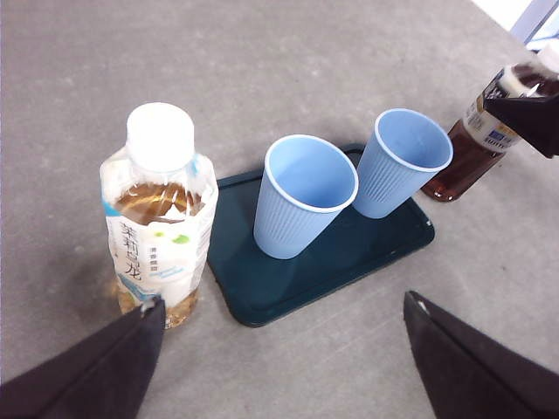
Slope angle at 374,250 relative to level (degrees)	1
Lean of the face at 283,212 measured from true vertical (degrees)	6
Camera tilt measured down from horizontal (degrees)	53
